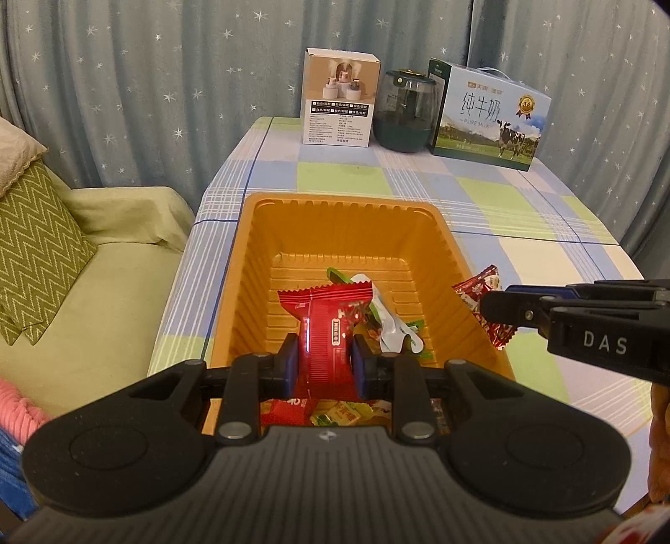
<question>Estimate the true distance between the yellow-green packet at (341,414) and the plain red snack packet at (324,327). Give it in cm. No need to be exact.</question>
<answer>Around 11cm</answer>
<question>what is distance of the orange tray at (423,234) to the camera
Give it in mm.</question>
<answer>Around 340mm</answer>
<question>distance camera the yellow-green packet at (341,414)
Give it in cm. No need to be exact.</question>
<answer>Around 22cm</answer>
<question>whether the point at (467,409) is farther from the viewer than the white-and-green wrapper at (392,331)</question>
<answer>No</answer>
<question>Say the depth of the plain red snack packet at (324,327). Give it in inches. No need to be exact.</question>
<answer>Around 6in</answer>
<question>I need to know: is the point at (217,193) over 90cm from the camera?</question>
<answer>No</answer>
